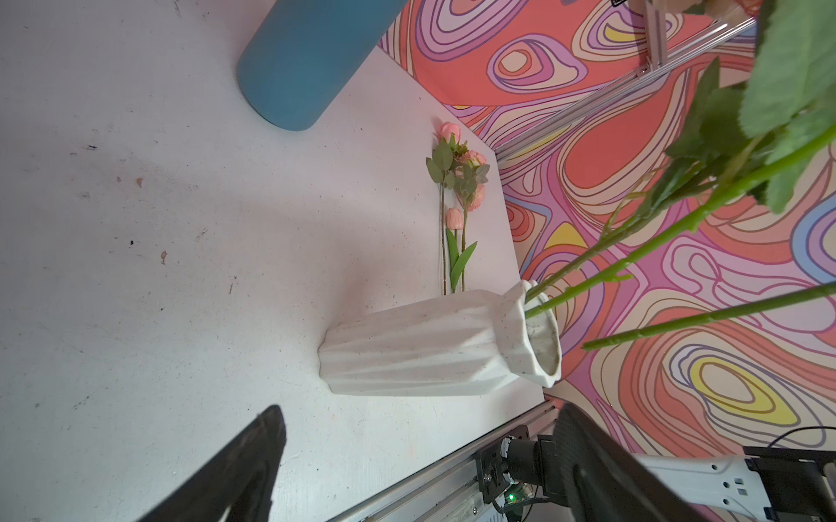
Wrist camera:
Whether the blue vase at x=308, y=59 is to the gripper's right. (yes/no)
No
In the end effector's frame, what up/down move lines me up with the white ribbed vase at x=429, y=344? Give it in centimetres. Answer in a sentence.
For the arm to point straight at the white ribbed vase at x=429, y=344, its up/down shift in the end effector's frame is 7.0cm down.
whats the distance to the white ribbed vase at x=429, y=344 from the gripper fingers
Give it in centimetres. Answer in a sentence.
The straight-line distance between the gripper tips and the white ribbed vase at x=429, y=344 is 13.0cm.
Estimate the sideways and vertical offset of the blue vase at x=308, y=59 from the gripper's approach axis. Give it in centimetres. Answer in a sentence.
Aligning the claw with the blue vase at x=308, y=59 in the tool frame takes 11.2cm left and 12.1cm up.
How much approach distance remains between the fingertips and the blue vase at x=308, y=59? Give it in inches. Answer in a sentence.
Depth-wise, along the approach, the blue vase at x=308, y=59 lies in front of the fingers by 11.2in.
